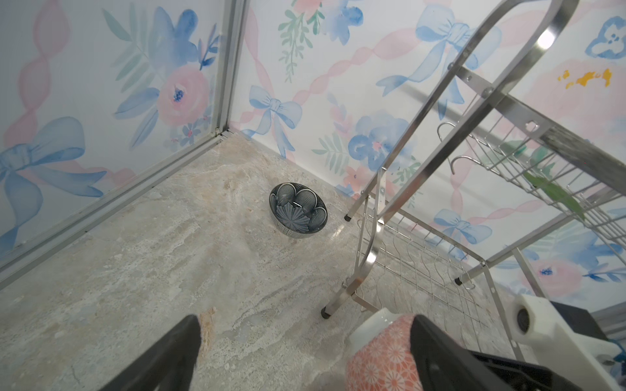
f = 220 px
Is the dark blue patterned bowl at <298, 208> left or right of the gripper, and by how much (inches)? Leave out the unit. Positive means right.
-0.6

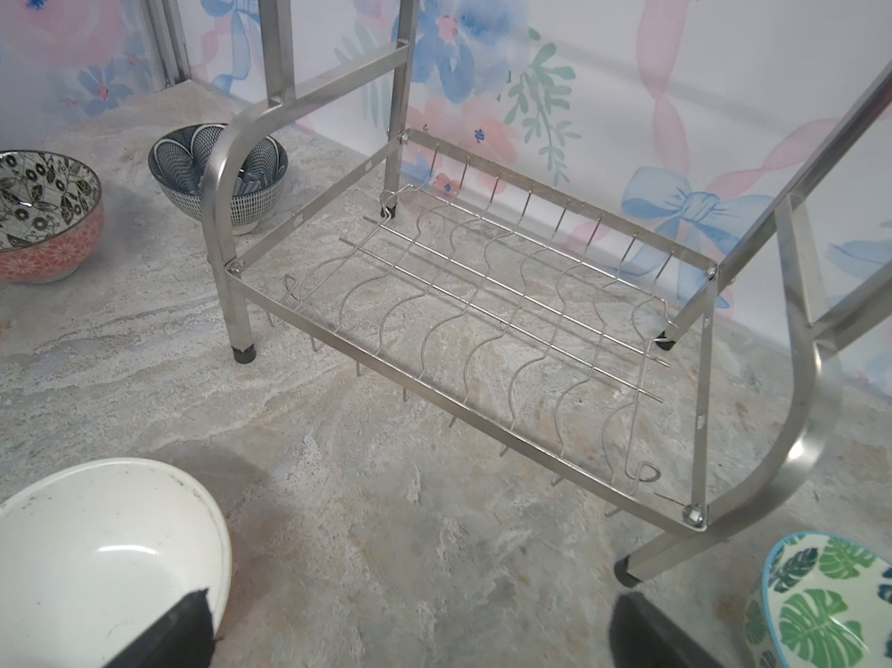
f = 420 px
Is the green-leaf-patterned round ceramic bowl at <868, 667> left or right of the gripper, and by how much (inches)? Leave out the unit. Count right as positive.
10.9

